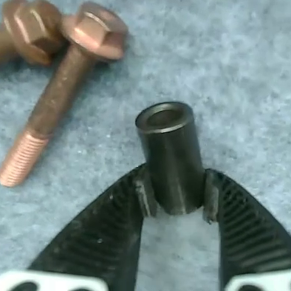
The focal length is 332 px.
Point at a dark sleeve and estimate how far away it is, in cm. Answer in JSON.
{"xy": [169, 147], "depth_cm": 10.0}
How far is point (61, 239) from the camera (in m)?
0.085
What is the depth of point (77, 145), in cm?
12.1
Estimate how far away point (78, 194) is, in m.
0.129
